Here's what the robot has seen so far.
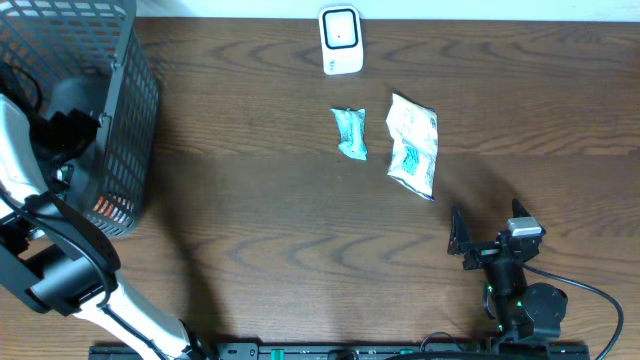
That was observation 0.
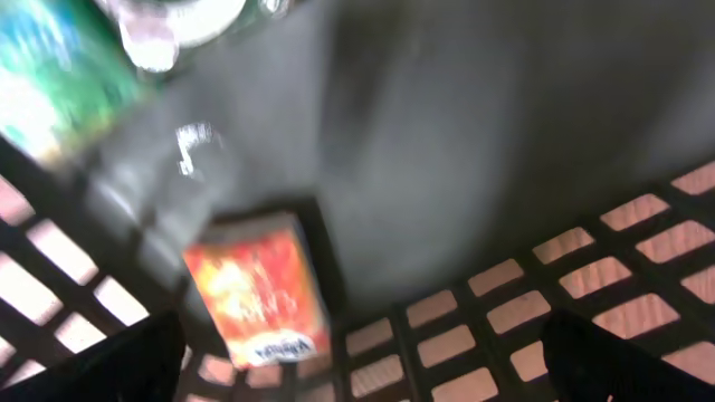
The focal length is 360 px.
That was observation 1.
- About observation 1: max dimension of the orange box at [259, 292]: 7cm
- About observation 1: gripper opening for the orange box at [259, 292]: 5cm
